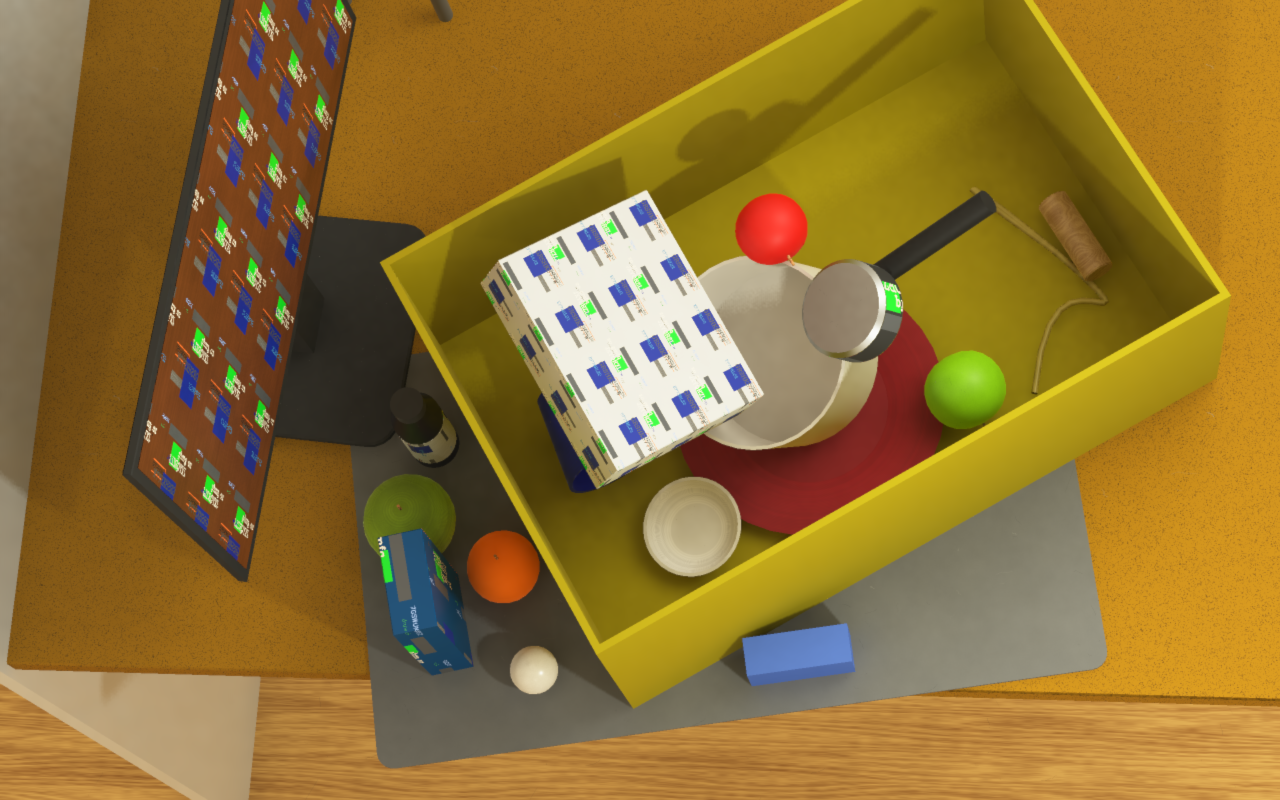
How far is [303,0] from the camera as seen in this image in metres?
2.52

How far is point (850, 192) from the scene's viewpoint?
2.68 m

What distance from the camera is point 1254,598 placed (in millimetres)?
2521

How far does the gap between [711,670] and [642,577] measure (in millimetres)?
106

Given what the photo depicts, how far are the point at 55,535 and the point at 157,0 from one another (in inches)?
21.60

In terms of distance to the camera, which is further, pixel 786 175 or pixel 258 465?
pixel 786 175

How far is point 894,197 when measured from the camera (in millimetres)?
2673

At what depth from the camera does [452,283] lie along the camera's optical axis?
258.4cm

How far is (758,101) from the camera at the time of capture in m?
2.58

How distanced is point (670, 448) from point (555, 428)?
0.14m

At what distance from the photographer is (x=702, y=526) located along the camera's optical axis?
2592mm

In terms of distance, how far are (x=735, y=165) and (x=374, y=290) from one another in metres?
0.36

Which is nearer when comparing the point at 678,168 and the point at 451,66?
the point at 678,168

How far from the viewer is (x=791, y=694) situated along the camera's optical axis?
2.55 metres

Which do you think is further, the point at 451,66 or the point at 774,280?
the point at 451,66

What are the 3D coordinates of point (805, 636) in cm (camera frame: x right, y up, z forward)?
(14.5, -20.7, 251.8)

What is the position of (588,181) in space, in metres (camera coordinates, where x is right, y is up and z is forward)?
(-0.045, 0.193, 2.541)
